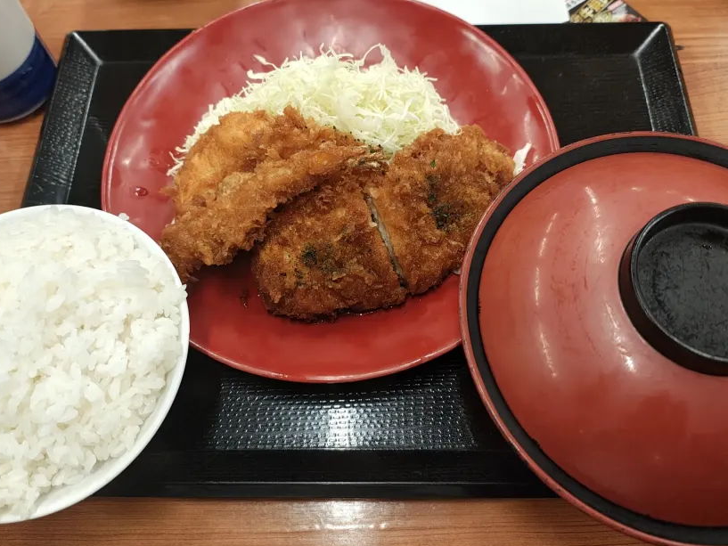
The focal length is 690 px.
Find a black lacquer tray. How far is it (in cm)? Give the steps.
Location: (370, 413)
Endpoints: (102, 493), (674, 66)
Span in the image = sqrt((674 - 102)^2 + (493 - 66)^2) = 714 px
Actual span: about 35.7 cm
Distance = focal length * actual span / span in the image = 690 * 35.7 / 714 = 34.5 cm
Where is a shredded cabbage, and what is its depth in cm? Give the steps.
Location: (341, 100)
Endpoints: (210, 105), (443, 100)
Span in the image = sqrt((443 - 210)^2 + (105 - 100)^2) = 233 px
Actual span: about 13.5 cm
Distance = focal length * actual span / span in the image = 690 * 13.5 / 233 = 40.0 cm
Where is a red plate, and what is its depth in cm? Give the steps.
Location: (223, 77)
Endpoints: (208, 354), (408, 2)
Span in the image = sqrt((408 - 208)^2 + (354 - 2)^2) = 405 px
Actual span: about 23.2 cm
Distance = focal length * actual span / span in the image = 690 * 23.2 / 405 = 39.5 cm
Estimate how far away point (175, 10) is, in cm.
46.6
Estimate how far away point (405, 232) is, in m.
0.35
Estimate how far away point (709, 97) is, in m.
0.42
